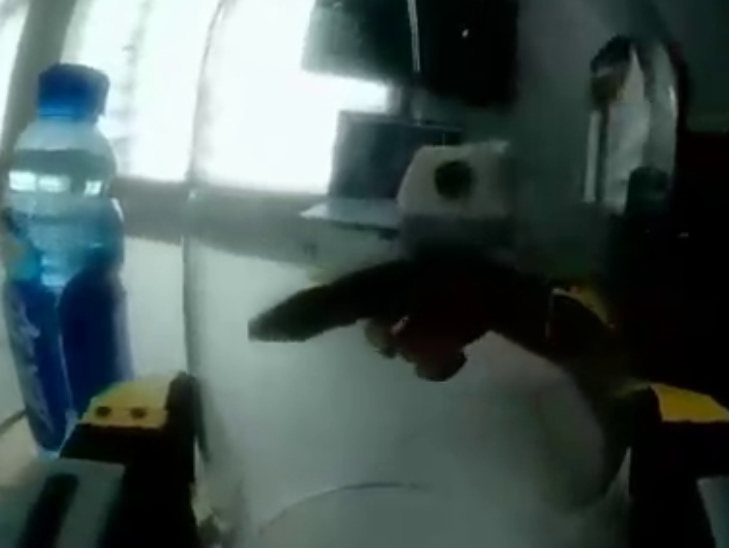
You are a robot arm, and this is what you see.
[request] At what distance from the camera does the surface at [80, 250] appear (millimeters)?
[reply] 147
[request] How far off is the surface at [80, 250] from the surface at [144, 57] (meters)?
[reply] 1.782
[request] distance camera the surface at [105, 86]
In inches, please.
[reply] 6.2
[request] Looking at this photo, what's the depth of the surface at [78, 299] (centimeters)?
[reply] 15.0
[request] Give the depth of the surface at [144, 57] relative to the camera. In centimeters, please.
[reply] 141.9
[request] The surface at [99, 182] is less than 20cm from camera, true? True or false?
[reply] True.
